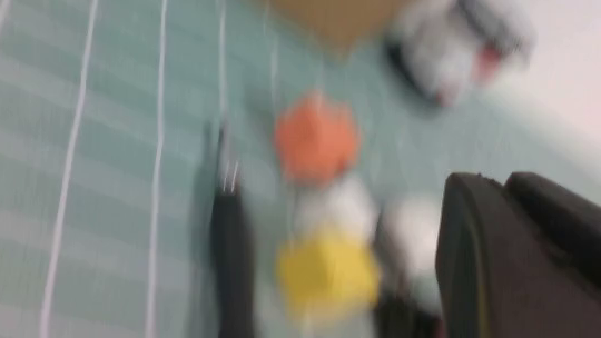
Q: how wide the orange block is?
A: 59mm.
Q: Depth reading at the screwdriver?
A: 331mm.
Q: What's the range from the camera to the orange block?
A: 402mm.
